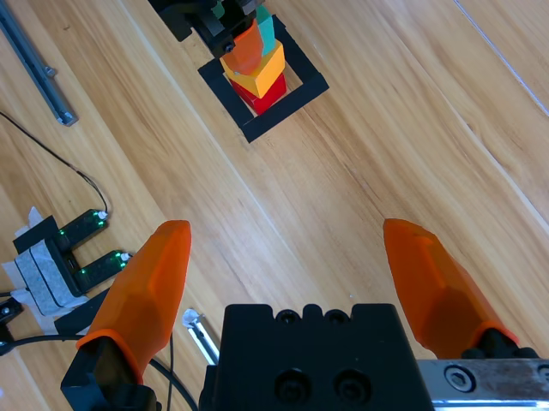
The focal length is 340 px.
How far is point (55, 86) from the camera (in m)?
0.380
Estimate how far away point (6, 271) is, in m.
0.375
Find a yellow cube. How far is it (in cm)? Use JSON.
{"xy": [258, 81], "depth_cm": 28.5}
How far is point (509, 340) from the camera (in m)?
0.087
